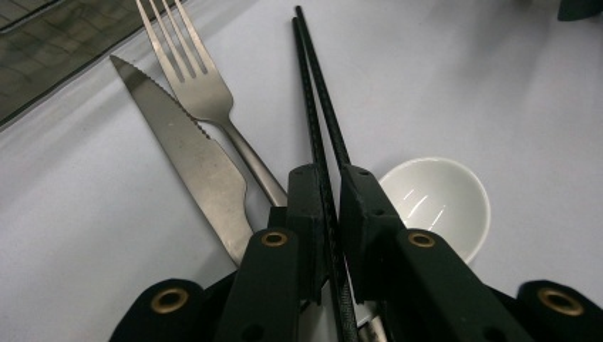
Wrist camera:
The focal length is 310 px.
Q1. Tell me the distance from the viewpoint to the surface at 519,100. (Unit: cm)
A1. around 17.7 centimeters

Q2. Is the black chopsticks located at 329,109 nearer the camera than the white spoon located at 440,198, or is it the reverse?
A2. the white spoon

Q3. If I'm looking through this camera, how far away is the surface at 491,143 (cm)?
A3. around 15.9 centimeters

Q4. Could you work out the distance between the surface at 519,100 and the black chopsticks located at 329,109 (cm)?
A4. around 11.8 centimeters

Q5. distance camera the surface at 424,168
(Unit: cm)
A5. around 12.3 centimeters

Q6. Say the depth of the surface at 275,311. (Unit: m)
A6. around 0.050 meters

